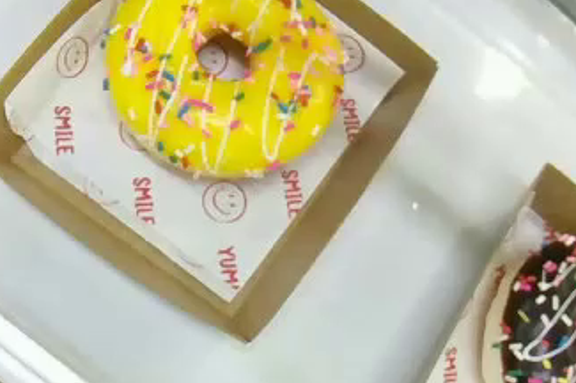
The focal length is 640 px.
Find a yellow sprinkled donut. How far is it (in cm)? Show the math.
Position in the image: (224, 128)
Edge pixels: (108, 67), (341, 67)
Size in the image = 341 - 108 = 233 px
Physical size ≈ 8.9 cm
Depth = focal length * physical size / size in the image = 640 * 8.9 / 233 = 24.4 cm
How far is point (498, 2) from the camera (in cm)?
28.4
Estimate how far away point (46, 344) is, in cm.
23.7
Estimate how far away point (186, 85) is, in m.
0.226
